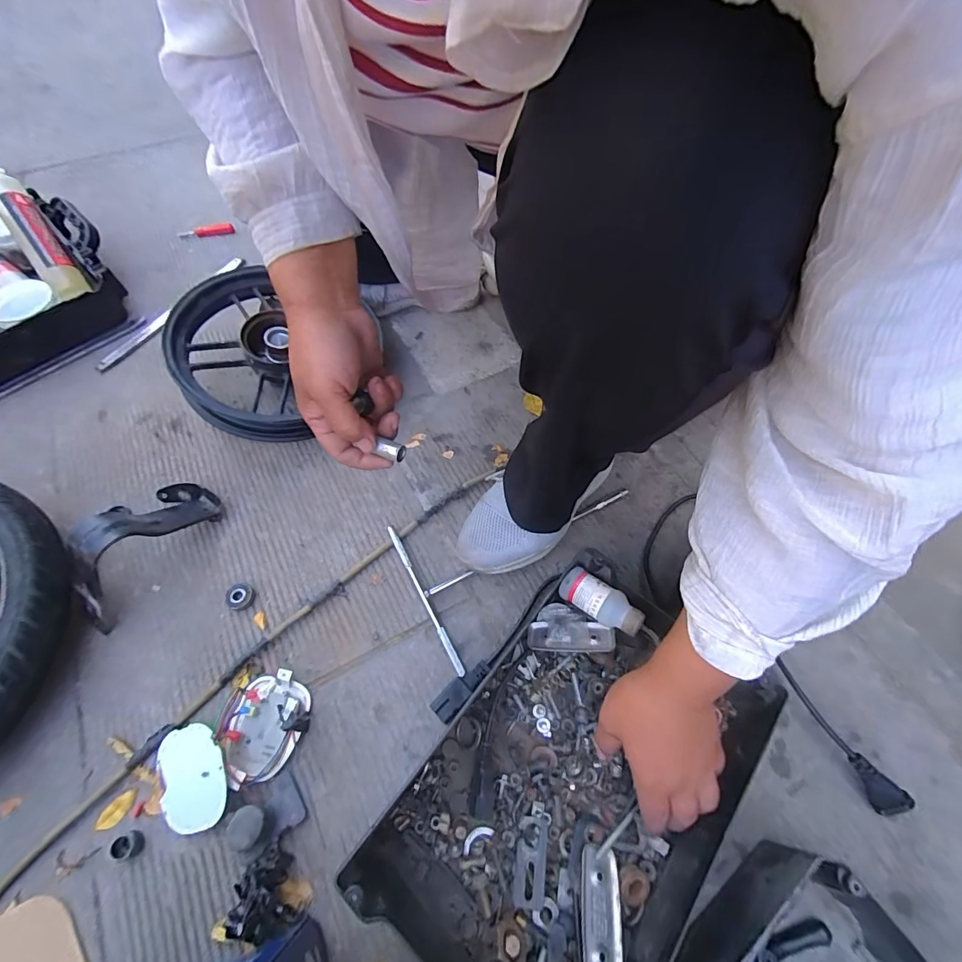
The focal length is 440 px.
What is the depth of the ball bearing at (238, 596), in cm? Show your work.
Edges: (225, 596), (256, 596)
Physical span: about 3.3 cm
Span in the image = 256 - 225 = 31 px
Distance from the camera = focal length * physical span / span in the image = 440 * 3.3 / 31 = 46.8 cm
